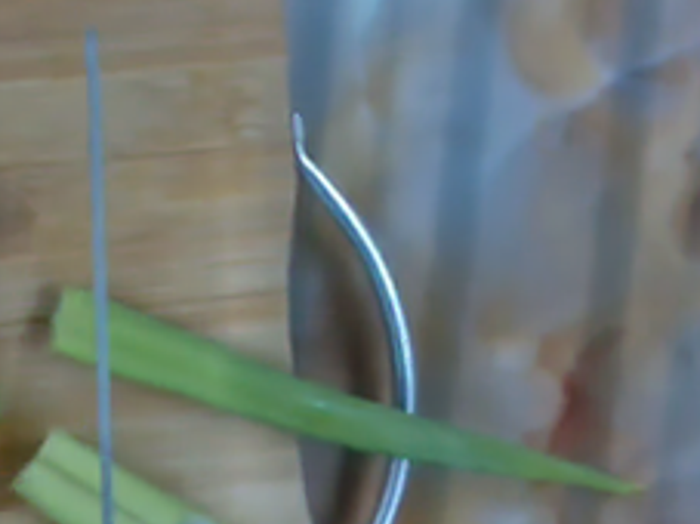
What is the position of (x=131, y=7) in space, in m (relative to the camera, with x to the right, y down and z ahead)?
(-0.050, -0.059, 0.319)

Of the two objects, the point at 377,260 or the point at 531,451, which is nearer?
the point at 377,260

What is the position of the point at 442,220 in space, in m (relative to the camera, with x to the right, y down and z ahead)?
(0.023, -0.010, 0.355)

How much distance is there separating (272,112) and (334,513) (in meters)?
0.102

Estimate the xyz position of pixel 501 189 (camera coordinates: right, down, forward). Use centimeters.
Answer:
(3.7, -1.8, 35.7)

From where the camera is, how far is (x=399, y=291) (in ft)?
1.160

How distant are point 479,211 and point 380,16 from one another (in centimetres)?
5.4

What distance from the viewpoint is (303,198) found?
13.51 inches

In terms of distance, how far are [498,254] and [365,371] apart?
0.145 ft

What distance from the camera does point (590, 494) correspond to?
0.369 meters

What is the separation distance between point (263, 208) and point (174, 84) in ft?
0.117

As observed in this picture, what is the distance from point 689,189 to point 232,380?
126 millimetres

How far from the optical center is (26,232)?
12.51 inches

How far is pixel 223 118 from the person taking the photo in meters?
0.324

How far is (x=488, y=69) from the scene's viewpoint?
35.4cm

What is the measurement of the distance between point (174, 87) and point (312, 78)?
1.56 inches

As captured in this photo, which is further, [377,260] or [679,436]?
[679,436]

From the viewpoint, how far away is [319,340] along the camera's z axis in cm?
34.9

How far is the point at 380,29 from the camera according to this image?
13.69 inches

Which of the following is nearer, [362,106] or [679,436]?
[362,106]

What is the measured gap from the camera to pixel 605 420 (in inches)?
14.48
